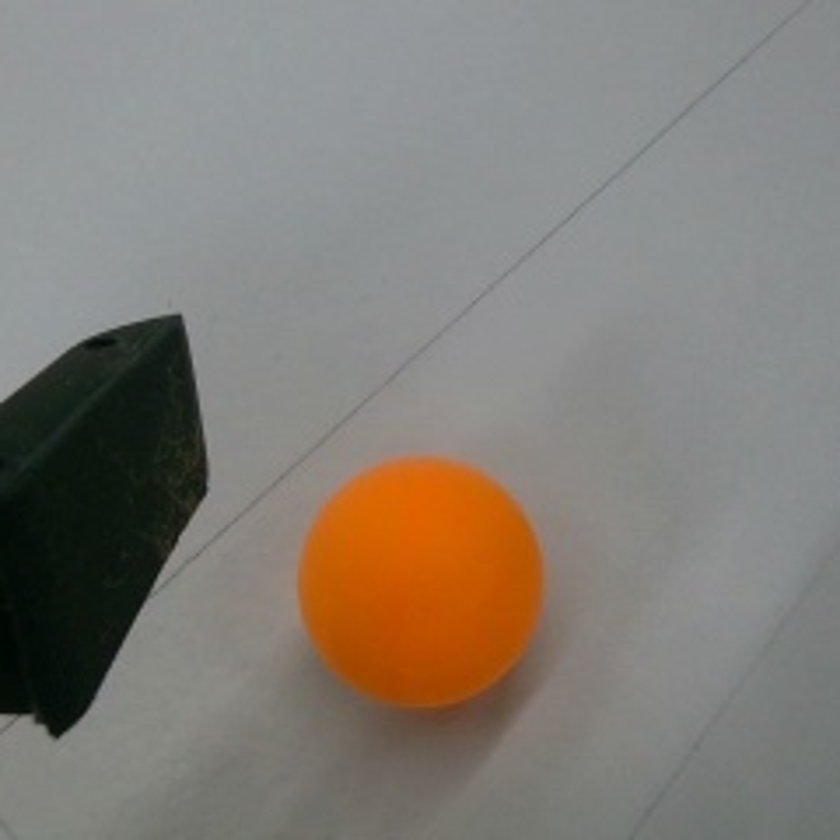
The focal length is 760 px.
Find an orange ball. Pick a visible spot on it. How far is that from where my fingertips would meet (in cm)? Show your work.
Where the fingertips would meet: pixel (512, 387), depth ≈ 10.8 cm
Orange ball: pixel (421, 582), depth ≈ 11.0 cm
Ahead = object depth − fingertip depth = 11.0 − 10.8 = 0.2 cm
Right of the fingertips ≈ -1.3 cm
Down from the fingertips ≈ 2.8 cm
Distance = √(ahead² + right² + down²) = √(0.2² + (-1.3)² + 2.8²) = 3.1 cm
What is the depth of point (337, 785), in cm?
13.0
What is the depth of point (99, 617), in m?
0.074
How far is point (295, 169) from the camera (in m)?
0.187
